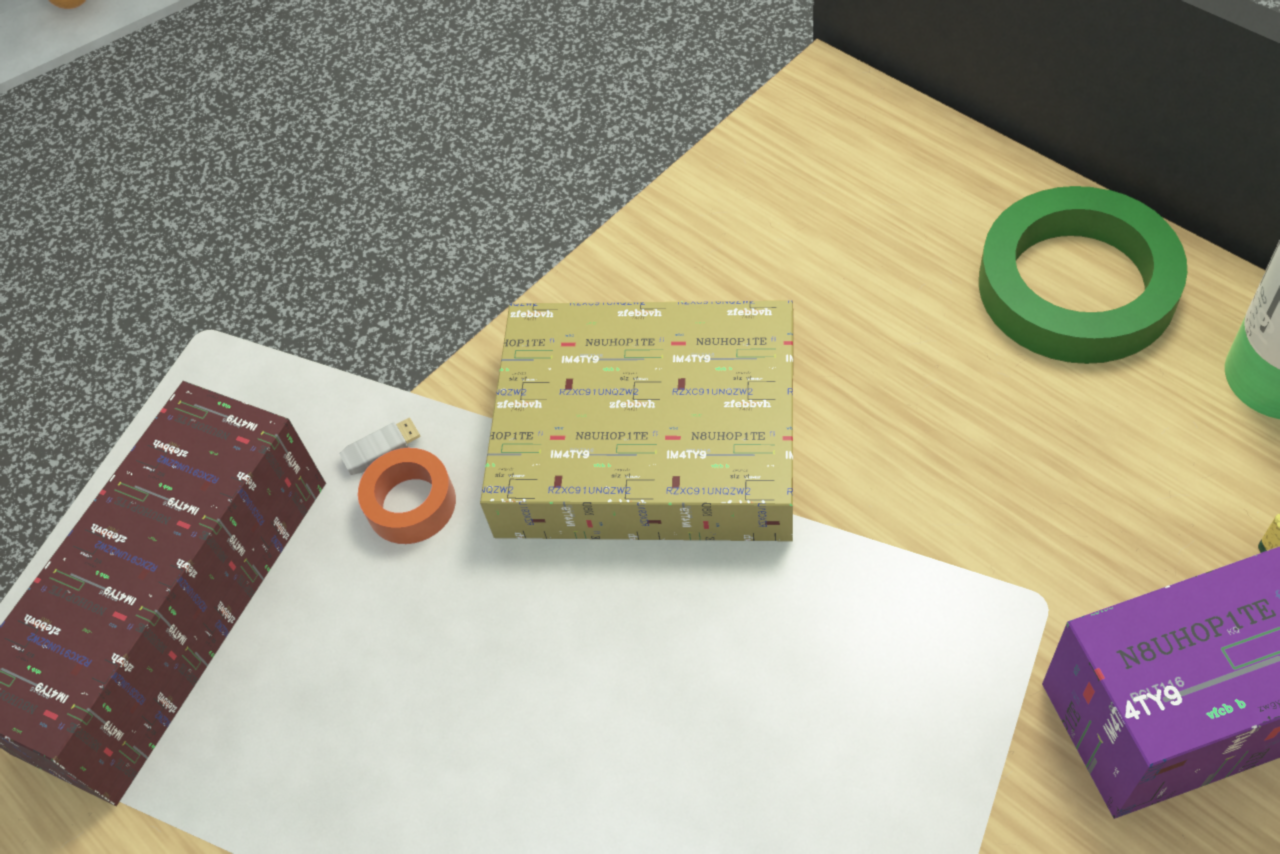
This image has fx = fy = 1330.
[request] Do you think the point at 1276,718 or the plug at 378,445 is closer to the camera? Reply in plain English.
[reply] The point at 1276,718 is closer to the camera.
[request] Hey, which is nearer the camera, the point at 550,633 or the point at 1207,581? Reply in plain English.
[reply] The point at 1207,581 sits closer.
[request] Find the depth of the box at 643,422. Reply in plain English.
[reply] Roughly 0.706 m.
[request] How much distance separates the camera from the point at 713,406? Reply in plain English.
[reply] I'd say 0.707 m.
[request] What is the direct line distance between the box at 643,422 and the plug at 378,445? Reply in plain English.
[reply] I'd say 0.157 m.
